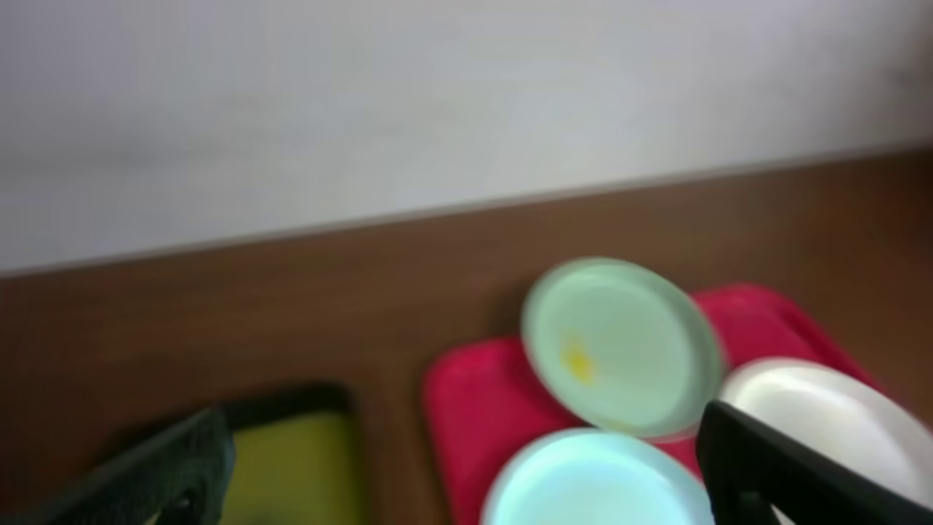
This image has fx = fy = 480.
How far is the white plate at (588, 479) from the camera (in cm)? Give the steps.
True span ≈ 15.9 cm
Opposite edges: (499, 476), (691, 476)
Span in pixels = 691 - 499 = 192 px
Distance = focal length · true span / span in pixels = 480 · 15.9 / 192 = 39.8 cm
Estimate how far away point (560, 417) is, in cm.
42.3
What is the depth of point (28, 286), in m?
0.510
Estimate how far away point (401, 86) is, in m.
0.497
